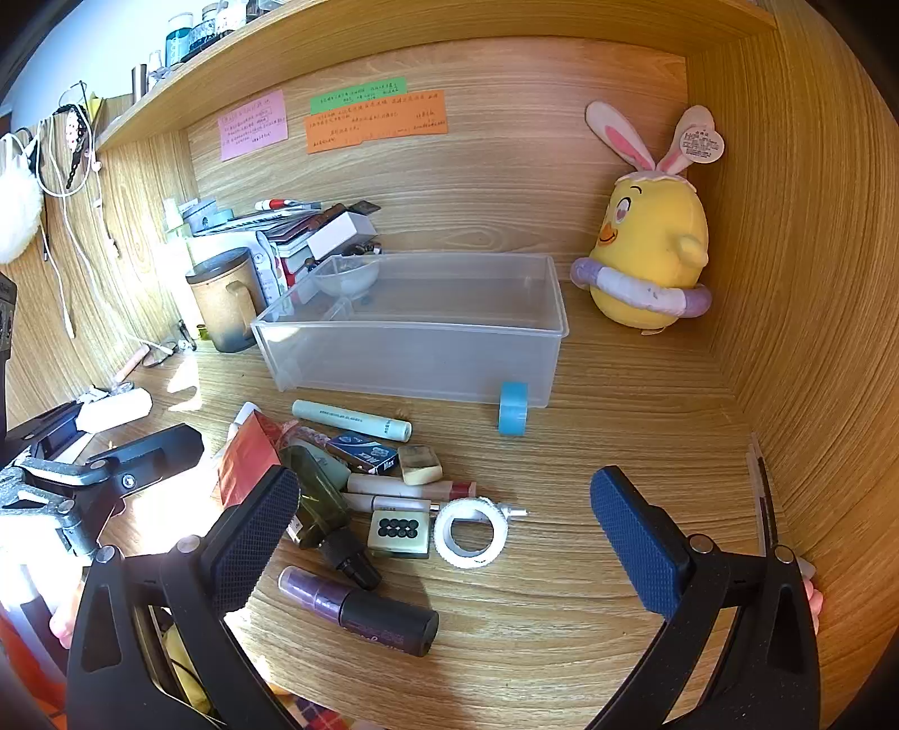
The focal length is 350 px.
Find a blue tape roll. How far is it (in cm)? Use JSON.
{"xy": [513, 396], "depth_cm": 23.1}
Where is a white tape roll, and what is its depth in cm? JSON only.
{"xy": [463, 559], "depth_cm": 15.5}
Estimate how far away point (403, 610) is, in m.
0.133
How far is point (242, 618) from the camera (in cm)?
14.2
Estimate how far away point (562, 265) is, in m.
0.444
